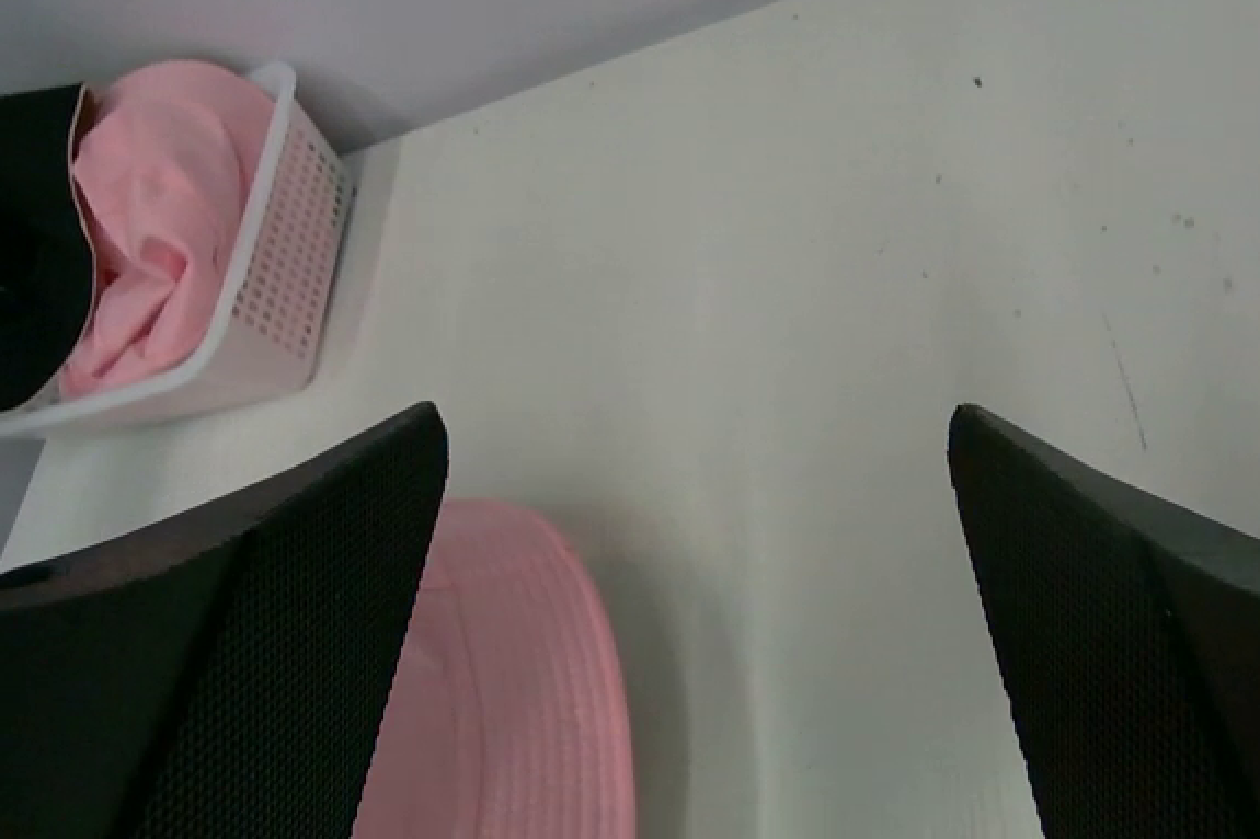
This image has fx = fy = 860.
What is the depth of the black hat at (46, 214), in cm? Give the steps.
Actual size ≈ 21.4 cm
Opposite edges: (46, 90), (46, 391)
Apparent size = 391 − 90 = 301 px
Depth = focal length × actual size ÷ apparent size = 860 × 21.4 ÷ 301 = 61.1 cm
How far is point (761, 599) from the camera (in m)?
0.41
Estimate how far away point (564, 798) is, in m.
0.30
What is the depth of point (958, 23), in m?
0.50
